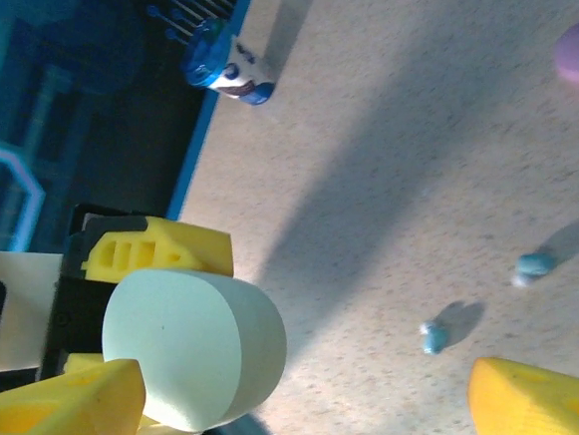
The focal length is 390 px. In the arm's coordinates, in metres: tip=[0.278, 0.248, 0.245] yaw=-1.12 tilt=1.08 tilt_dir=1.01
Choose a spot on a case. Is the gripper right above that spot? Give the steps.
Case: pixel (193, 350)
Spot straight below the gripper: (566, 381)
Error right in the image: about -0.021 m
Error up in the image: about 0.007 m
Image right, in the arm's axes = (cos(yaw), sin(yaw)) = (cos(-1.12), sin(-1.12)) = (0.436, -0.900)
Image up, in the arm's axes = (-sin(yaw), cos(yaw)) = (0.900, 0.436)
Move = error right * image right + error up * image up = -0.021 * (0.436, -0.900) + 0.007 * (0.900, 0.436) = (-0.003, 0.022) m
New position = tip + move = (0.278, 0.248) + (-0.003, 0.022) = (0.275, 0.270) m
Length of the move = sqrt((-0.003)^2 + 0.022^2) = 0.022 m
Lined up (within 0.02 m)? 0.022 >= 0.02, so no
